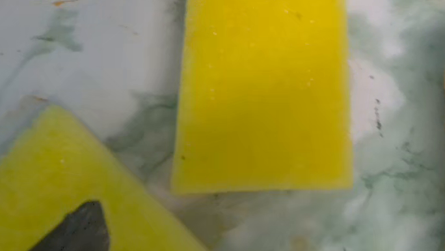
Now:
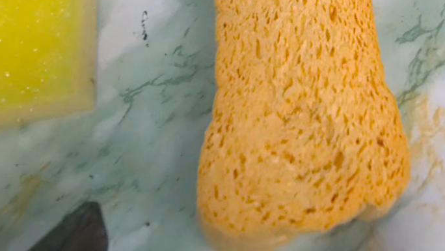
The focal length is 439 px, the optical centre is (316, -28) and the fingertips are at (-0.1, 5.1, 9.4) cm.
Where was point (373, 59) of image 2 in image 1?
out of view
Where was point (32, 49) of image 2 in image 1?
[320, 142]
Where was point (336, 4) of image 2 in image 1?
out of view
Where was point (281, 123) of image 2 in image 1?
out of view
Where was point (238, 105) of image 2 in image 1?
out of view
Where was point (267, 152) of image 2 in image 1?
out of view
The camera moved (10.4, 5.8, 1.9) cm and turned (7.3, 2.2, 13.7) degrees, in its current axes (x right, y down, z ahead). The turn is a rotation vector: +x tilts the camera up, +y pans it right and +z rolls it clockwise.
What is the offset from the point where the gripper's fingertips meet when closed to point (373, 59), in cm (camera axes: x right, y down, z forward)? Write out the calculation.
Match in image 1: out of view, so can't triangulate
Depth ≈ 13.6 cm
Right of the camera ≈ 1.7 cm
Down from the camera ≈ 2.5 cm
From the fingertips = (right, down, depth) − fingertips = (1.7, 2.5, 13.6) − (-0.1, 5.1, 9.4) = (1.8, -2.6, 4.2) cm
Between the fingers? no
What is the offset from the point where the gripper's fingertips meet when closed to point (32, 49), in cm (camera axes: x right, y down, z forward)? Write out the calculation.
Match in image 1: (320, 142)
Lens distortion: small
Corrected for the turn = (320, 142) rotated by (-7.3, -2.2, -13.7) degrees = (352, 205)
Parallax in x = 352 − 32 = 320 px
Pixels from centre = 352 − 316 = 36 px
Depth = (focal length × move right − pixels from centre × move ahead) ÷ parallax = (439 × 10.4 − 36 × 1.9) ÷ 320 = (4565.6 − 68.4) ÷ 320 = 4497.2 ÷ 320 = 14.1 cm
Right of the camera ≈ -9.2 cm
Down from the camera ≈ 2.3 cm
From the fingertips = (right, down, depth) − fingertips = (-9.2, 2.3, 14.1) − (-0.1, 5.1, 9.4) = (-9.1, -2.8, 4.7) cm
Between the fingers? no
